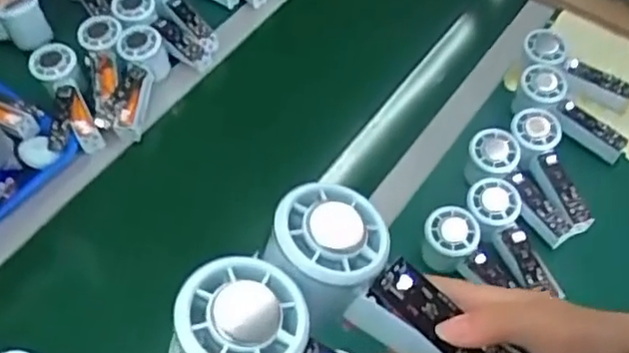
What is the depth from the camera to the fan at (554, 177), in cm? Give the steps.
Edge pixels: (536, 107), (581, 232)
True span parallel to the image plane ≈ 15.7 cm
Apparent span = sqrt((581 - 536)^2 + (232 - 107)^2) = 133 px
Focal length ≈ 670 px
Depth = focal length * true span / apparent span = 670 * 15.7 / 133 = 79.1 cm
